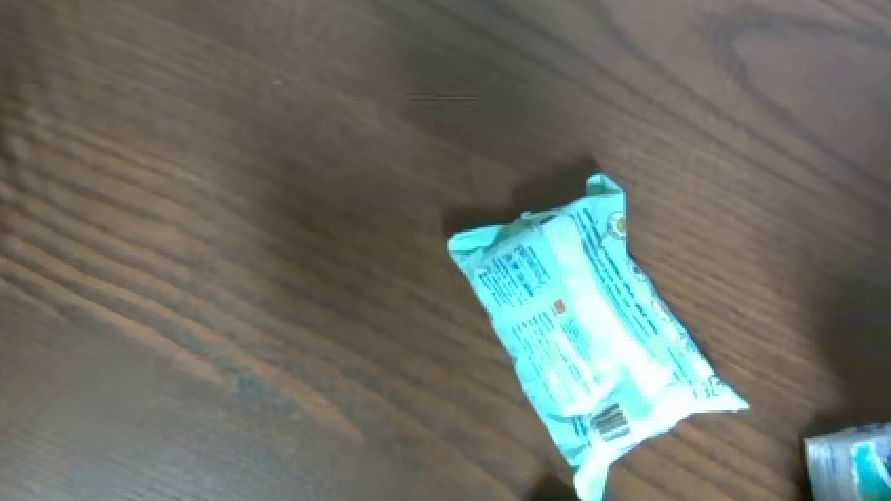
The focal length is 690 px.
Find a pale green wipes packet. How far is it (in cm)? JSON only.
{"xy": [618, 377], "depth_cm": 27.2}
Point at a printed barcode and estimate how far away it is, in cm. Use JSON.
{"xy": [611, 424], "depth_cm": 27.2}
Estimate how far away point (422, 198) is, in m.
0.312
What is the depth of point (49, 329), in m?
0.288
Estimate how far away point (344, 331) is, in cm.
30.0
